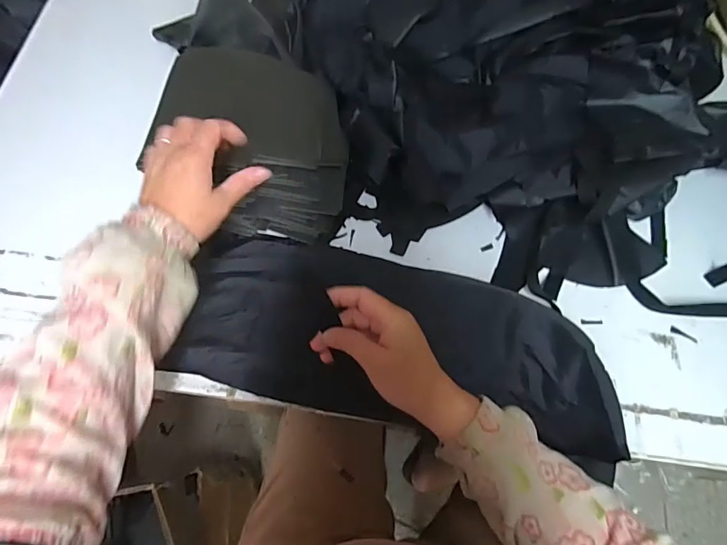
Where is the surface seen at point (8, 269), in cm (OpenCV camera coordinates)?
(-46.2, -0.4, 58.2)

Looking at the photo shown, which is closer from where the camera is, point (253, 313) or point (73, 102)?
point (253, 313)

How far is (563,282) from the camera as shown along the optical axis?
1.919 feet

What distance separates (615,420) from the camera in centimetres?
51.9

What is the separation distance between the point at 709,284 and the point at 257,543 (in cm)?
65.1

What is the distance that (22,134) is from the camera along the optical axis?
2.011 ft

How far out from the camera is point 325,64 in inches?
24.48

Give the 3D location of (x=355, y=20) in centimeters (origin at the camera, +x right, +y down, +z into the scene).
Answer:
(-1.2, -36.6, 65.1)

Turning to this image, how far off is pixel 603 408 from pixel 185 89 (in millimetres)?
664

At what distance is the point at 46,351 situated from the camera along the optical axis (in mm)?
311

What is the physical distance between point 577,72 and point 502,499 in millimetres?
534

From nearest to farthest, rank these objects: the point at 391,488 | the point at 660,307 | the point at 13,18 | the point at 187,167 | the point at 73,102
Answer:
1. the point at 187,167
2. the point at 660,307
3. the point at 73,102
4. the point at 13,18
5. the point at 391,488

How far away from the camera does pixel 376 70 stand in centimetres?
58.8

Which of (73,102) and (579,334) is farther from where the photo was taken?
(73,102)

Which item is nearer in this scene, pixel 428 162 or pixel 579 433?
pixel 579 433

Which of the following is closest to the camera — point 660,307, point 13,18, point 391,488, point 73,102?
point 660,307

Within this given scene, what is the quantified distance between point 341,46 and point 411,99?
128 mm

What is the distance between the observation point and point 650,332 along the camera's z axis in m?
0.567

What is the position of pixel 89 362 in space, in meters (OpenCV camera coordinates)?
(-0.193, 0.064, 0.316)

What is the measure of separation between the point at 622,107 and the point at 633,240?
7.00 inches

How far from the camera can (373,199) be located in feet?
2.052

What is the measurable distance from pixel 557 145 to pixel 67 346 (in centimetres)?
58.8

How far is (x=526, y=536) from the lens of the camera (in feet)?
1.121
